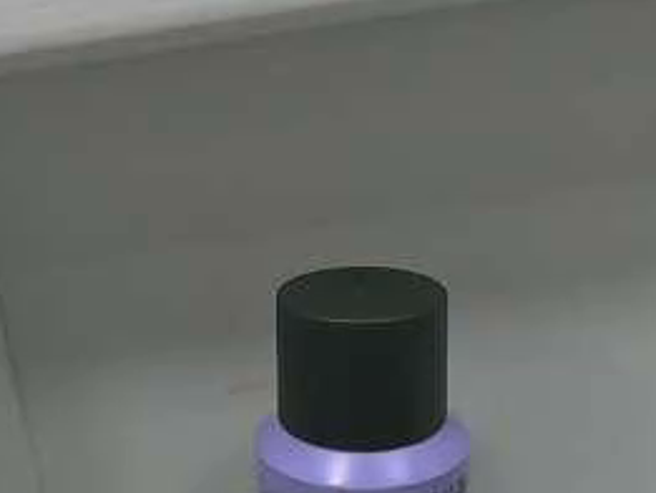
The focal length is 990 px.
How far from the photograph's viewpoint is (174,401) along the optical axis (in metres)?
0.255

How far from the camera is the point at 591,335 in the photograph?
259 mm

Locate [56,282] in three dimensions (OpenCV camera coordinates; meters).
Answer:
(-0.068, 0.009, 0.246)

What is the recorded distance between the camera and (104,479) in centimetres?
25.9

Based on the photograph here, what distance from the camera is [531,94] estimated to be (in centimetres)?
24.4

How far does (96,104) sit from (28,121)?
0.65 inches

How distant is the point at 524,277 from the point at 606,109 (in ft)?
0.151

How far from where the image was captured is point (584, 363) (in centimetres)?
26.0

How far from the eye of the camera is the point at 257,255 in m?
0.250

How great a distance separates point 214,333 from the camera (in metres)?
0.252

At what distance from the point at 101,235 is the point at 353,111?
6.9 cm

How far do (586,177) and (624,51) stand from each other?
0.103 ft

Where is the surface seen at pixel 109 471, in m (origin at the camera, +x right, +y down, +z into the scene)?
(-0.058, 0.060, 0.259)

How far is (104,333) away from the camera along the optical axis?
0.250 meters

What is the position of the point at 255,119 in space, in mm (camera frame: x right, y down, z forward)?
(-18, -30, 241)

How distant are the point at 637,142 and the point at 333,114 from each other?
7.6 cm

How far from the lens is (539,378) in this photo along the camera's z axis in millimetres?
260
